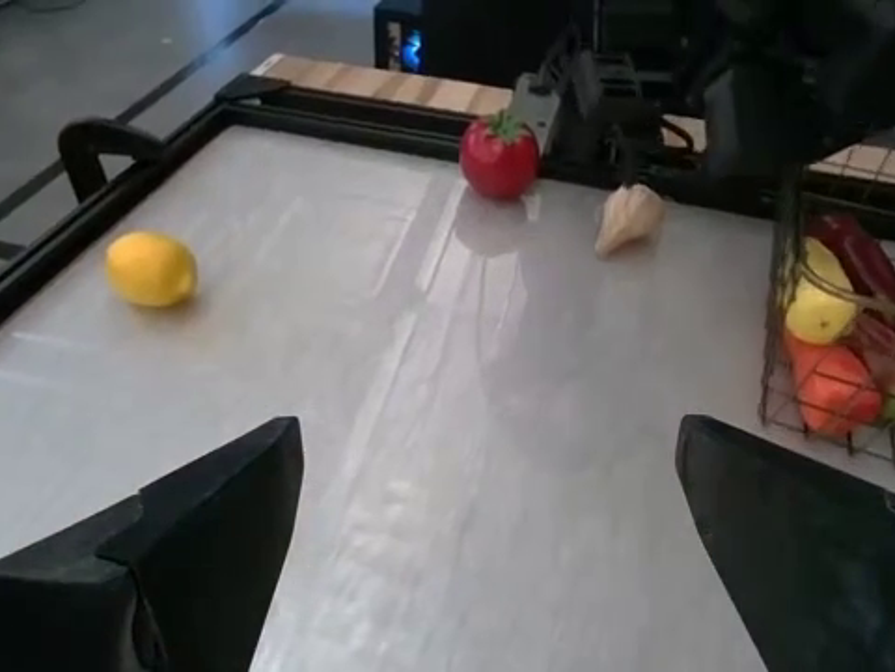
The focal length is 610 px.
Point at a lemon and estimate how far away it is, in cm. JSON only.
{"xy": [150, 258], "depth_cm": 40.4}
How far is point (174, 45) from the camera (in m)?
2.890
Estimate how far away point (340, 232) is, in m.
0.501
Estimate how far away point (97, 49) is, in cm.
283.5
